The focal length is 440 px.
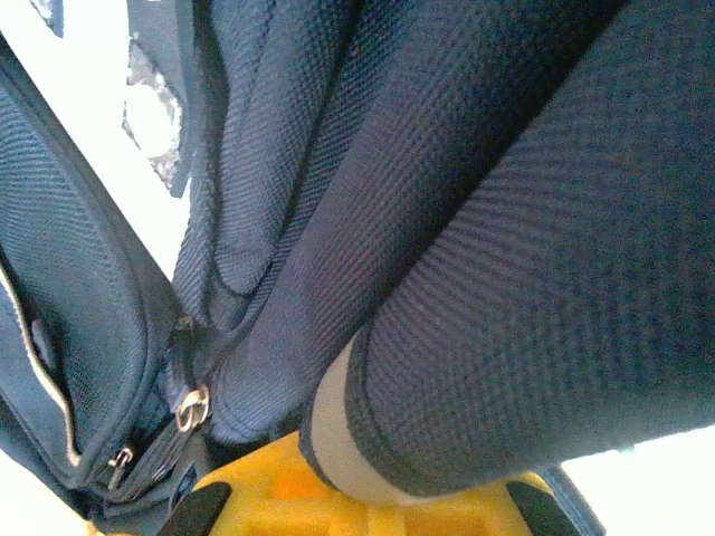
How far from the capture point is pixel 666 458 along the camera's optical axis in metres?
0.089

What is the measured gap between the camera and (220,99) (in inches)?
3.44

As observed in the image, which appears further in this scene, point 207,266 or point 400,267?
point 207,266

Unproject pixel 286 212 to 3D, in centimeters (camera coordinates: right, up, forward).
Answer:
(-1.5, 1.2, 9.1)

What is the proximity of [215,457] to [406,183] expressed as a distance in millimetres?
108

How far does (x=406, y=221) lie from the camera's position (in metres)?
0.066

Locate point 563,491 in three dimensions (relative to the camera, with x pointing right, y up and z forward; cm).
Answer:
(4.9, -5.2, 10.4)

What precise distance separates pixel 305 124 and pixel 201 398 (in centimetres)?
8.5

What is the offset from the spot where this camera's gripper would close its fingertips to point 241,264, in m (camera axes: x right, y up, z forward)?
(-0.028, 0.036, 0.007)

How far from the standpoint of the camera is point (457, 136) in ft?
0.194

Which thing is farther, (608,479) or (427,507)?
(608,479)

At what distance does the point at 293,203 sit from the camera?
0.296 ft

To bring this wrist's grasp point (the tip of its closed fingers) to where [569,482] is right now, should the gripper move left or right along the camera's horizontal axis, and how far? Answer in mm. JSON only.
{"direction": "right", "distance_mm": 48}

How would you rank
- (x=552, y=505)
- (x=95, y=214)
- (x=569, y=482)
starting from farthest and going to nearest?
(x=95, y=214)
(x=569, y=482)
(x=552, y=505)

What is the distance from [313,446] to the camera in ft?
0.225

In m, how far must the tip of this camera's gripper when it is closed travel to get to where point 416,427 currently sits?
0.038

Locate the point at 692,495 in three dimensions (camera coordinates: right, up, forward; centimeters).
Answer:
(6.7, -4.5, 8.8)

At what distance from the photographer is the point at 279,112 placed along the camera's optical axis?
0.263ft

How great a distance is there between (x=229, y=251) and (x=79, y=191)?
6.5cm

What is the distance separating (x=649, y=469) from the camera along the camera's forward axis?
0.301 ft

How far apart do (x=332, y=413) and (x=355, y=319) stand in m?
0.016

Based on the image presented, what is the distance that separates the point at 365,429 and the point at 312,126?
54 mm

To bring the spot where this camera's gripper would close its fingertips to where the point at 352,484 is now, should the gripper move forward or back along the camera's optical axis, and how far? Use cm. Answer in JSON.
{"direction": "back", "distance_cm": 3.3}

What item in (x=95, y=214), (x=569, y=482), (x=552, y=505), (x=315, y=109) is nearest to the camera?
(x=552, y=505)

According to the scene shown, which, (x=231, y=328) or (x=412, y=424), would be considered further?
(x=231, y=328)

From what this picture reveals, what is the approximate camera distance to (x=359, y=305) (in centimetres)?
7.4
